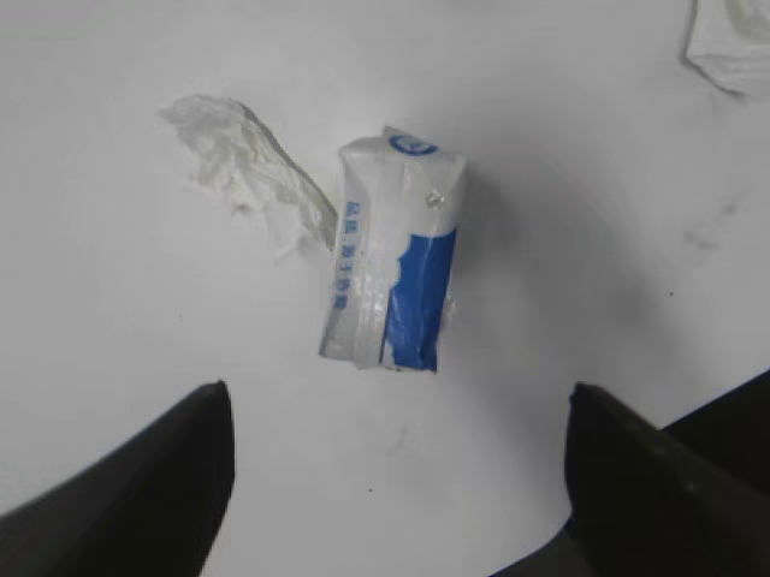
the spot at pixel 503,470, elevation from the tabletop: 0.00m.
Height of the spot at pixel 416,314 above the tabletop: 0.11m.
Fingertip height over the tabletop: 0.16m.
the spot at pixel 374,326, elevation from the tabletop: 0.10m.
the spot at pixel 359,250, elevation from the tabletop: 0.10m.
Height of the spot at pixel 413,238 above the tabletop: 0.11m.
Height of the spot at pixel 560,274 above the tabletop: 0.00m.
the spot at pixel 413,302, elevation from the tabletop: 0.11m.
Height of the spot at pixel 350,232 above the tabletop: 0.10m.
